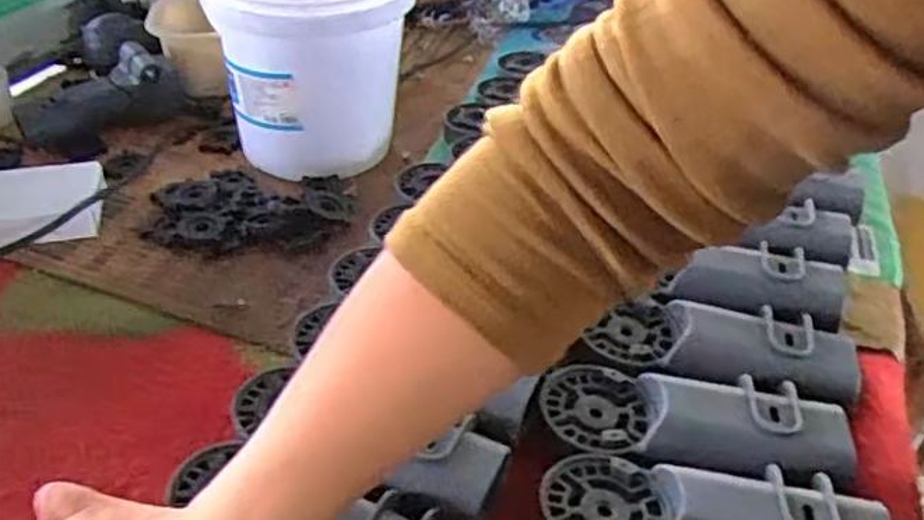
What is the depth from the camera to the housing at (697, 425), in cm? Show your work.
Edge pixels: (539, 404), (852, 439)
Physical span across the view ≈ 18.0 cm
Span in the image = sqrt((852 - 539)^2 + (439 - 404)^2) = 315 px
Focal length ≈ 830 px
Distance = focal length * physical span / span in the image = 830 * 18.0 / 315 = 47.4 cm
